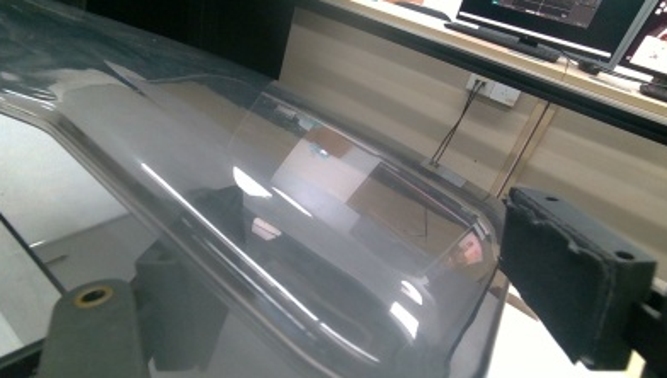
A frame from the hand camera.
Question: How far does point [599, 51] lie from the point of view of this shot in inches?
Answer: The camera is 51.6 inches from point [599, 51].

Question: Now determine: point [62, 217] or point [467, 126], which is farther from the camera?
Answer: Looks like point [467, 126].

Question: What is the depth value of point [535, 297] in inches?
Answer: I'd say 3.5 inches.

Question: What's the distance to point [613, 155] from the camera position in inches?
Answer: Approximately 44.9 inches.

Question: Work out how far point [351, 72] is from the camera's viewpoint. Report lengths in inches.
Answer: That's 59.8 inches.

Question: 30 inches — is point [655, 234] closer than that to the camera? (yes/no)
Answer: No.

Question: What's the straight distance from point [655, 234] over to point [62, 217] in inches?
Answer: The distance is about 59.3 inches.

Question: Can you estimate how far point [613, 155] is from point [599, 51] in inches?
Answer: My estimate is 17.2 inches.

